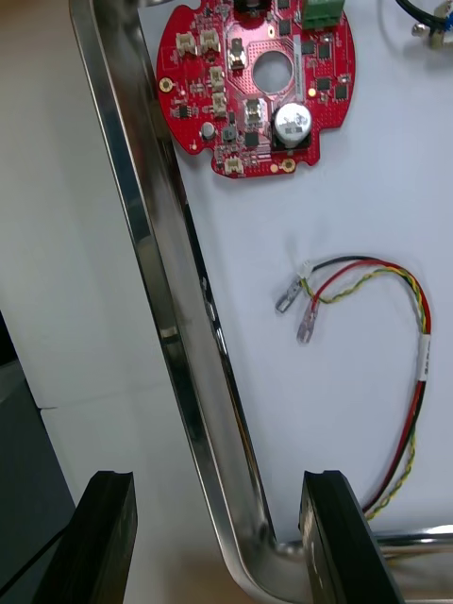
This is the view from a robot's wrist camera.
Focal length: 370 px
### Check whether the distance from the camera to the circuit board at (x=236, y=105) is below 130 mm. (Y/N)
N.

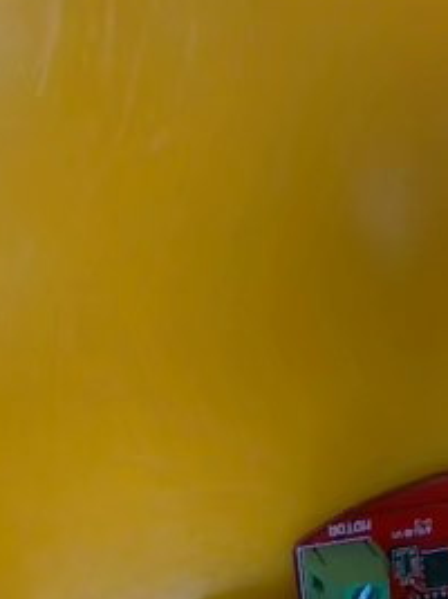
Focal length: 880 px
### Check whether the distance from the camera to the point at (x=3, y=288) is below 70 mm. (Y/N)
N.

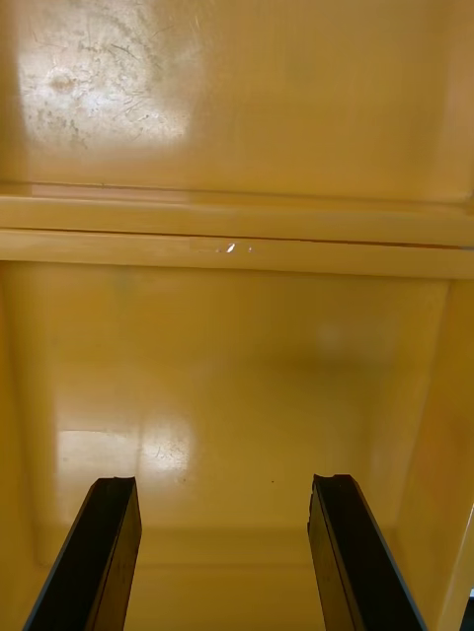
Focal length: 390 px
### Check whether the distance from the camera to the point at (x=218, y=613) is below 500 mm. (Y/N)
Y.

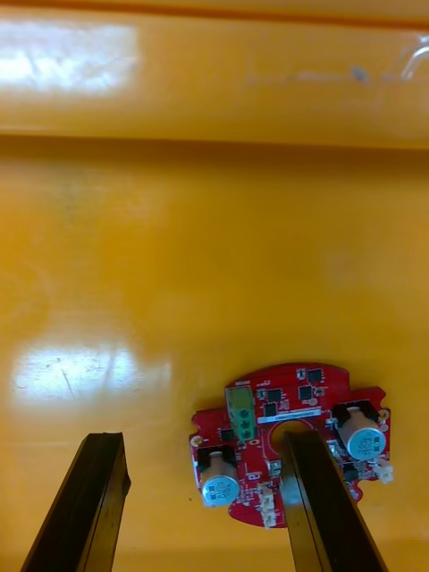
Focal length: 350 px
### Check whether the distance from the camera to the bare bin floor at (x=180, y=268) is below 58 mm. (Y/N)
N.

